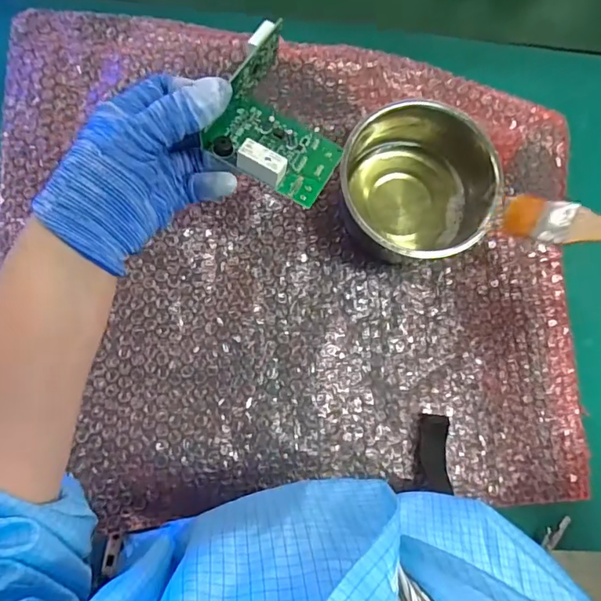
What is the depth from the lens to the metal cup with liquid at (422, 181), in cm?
40.2
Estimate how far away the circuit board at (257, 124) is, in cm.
31.9
